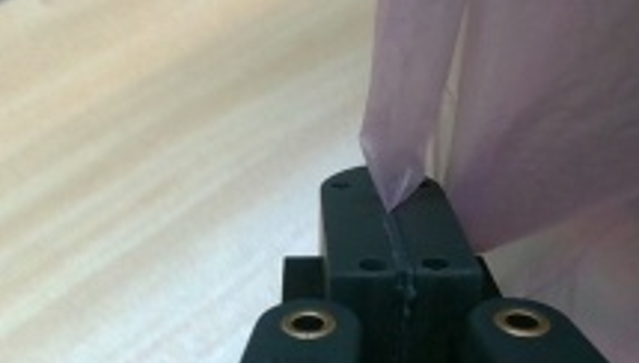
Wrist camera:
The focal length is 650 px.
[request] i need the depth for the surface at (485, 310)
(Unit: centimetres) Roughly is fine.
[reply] 8
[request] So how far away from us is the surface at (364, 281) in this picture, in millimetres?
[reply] 85
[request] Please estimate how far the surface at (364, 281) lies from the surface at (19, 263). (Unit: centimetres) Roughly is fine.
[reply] 16
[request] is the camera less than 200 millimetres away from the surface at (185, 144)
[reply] no
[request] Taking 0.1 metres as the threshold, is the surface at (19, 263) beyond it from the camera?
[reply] yes
